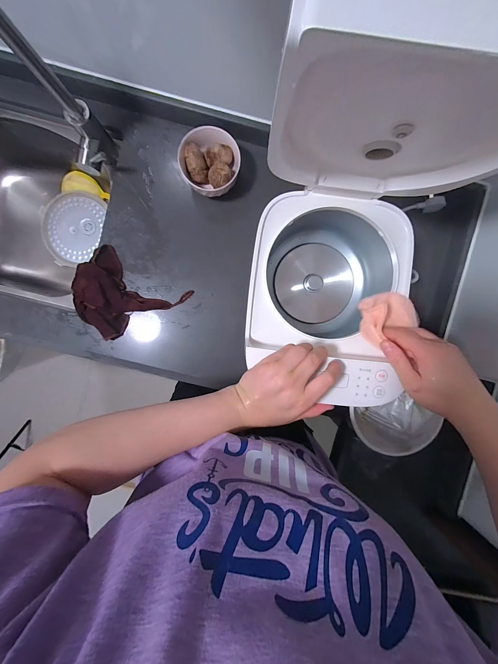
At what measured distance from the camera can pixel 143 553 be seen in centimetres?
17.3

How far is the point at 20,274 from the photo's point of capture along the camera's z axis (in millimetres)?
726

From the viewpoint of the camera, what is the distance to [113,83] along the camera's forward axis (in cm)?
48.2

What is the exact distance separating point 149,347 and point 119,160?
0.398m

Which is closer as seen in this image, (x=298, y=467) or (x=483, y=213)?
(x=298, y=467)

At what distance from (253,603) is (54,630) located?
0.117 m

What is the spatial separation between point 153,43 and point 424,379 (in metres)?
0.852

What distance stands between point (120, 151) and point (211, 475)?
2.092ft

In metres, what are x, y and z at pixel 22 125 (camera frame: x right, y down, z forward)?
(-0.517, -0.471, 0.586)

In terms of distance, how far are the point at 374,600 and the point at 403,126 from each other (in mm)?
374

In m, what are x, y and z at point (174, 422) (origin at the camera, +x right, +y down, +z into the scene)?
(-0.091, 0.110, 0.311)

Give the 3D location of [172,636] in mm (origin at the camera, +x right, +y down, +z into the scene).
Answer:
(-41, 163, 137)

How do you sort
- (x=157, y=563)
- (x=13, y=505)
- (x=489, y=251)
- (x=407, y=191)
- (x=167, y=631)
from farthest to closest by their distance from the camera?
(x=489, y=251) > (x=407, y=191) > (x=13, y=505) > (x=157, y=563) > (x=167, y=631)

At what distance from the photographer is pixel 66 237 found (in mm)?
717

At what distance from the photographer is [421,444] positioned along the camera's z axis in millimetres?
488

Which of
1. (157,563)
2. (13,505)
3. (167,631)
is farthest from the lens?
(13,505)

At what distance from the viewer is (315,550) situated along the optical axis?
0.193m

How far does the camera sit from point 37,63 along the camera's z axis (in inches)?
14.05

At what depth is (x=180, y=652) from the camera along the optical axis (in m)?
0.135

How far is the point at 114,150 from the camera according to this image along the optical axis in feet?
1.728

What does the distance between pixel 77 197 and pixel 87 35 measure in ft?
1.159

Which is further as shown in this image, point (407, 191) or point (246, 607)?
point (407, 191)

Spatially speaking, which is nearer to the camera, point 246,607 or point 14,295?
point 246,607
